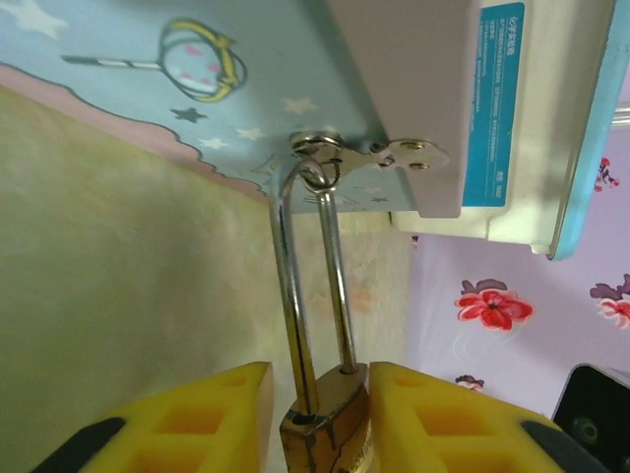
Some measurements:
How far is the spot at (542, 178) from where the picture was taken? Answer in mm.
344 millimetres
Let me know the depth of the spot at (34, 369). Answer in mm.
71 millimetres
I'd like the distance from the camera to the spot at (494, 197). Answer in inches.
14.8 inches
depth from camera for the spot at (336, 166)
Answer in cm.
8.8 centimetres
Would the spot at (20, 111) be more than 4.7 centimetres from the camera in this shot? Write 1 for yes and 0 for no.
1
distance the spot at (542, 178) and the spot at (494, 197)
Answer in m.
0.045 metres
